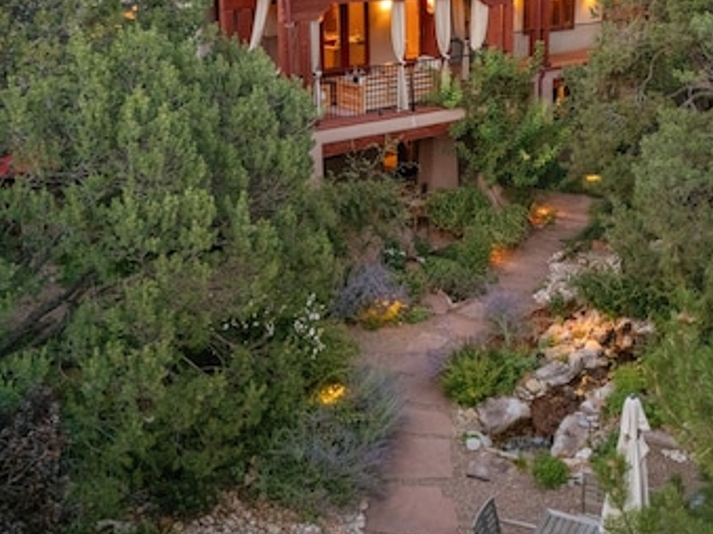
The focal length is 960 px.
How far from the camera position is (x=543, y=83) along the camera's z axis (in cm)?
1988

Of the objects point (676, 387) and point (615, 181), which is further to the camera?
point (615, 181)

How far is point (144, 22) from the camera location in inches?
437

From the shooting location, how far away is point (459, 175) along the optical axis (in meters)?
18.3

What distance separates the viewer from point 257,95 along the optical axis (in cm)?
951

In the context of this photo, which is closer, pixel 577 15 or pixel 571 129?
pixel 571 129

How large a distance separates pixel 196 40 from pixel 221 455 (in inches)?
194

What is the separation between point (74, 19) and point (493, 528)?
6295 millimetres

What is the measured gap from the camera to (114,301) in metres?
8.45

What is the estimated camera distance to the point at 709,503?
17.0ft

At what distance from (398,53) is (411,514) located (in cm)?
957

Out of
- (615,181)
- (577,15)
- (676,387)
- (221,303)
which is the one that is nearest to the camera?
(676,387)

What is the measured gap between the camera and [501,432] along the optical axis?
36.7 ft

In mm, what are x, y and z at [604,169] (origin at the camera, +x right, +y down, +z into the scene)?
(3847, -1512, 14584)

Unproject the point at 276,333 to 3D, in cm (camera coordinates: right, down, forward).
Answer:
(-87, 72, 1076)

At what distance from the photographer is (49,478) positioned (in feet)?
22.2

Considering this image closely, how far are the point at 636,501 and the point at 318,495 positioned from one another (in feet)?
10.6

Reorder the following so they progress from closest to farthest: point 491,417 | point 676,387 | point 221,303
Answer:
point 676,387
point 221,303
point 491,417

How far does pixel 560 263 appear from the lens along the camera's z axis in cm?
1555

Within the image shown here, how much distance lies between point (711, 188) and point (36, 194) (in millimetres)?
7837

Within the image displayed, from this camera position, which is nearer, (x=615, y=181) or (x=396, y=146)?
(x=615, y=181)

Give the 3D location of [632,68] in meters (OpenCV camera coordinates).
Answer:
(4.38, -3.15, 14.82)

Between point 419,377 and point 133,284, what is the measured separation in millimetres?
4972
